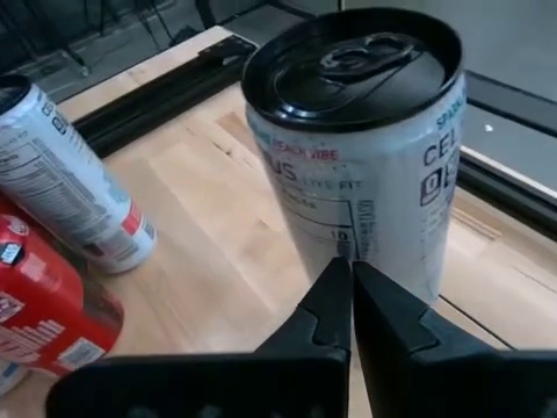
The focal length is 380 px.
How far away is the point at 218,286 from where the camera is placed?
30.4 cm

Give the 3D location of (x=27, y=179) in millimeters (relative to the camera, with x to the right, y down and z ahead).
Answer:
(-154, -18, 251)

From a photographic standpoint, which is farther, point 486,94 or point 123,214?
point 486,94

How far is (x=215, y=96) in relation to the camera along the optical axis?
1.619 ft

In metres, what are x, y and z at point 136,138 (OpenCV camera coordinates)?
(-0.167, -0.084, 0.470)

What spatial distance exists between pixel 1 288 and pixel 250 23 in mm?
2840

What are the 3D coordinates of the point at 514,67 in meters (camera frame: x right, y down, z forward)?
(1.189, -0.713, 1.762)

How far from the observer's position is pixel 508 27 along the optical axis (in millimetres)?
2003

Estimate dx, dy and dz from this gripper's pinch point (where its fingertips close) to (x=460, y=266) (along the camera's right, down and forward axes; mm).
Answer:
(109, 24, 154)

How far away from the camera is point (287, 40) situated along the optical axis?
0.10 m

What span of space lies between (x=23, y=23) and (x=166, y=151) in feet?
10.67

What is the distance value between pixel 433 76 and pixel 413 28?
0.02m

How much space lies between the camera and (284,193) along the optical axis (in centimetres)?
10.5

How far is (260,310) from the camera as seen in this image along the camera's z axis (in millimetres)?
281

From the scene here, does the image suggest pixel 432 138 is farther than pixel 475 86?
No

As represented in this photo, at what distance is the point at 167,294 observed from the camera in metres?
0.31

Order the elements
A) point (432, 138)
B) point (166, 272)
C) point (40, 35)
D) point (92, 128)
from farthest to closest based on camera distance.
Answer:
point (40, 35)
point (92, 128)
point (166, 272)
point (432, 138)

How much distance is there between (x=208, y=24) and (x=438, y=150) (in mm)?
2498

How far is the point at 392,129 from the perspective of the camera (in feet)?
0.25

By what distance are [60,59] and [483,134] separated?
295.3cm

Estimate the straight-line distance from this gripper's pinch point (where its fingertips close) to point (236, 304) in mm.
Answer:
197

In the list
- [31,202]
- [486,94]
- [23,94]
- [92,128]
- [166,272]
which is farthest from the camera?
[486,94]

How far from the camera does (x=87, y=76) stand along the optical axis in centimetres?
268.3

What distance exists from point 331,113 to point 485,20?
260.6cm

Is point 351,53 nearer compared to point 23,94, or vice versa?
point 351,53

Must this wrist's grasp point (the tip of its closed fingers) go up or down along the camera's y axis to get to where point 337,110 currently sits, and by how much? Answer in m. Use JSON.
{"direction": "up", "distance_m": 0.040}

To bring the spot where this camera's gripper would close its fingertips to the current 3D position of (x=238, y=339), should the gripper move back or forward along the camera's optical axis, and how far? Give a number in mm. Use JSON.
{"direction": "forward", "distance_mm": 163}
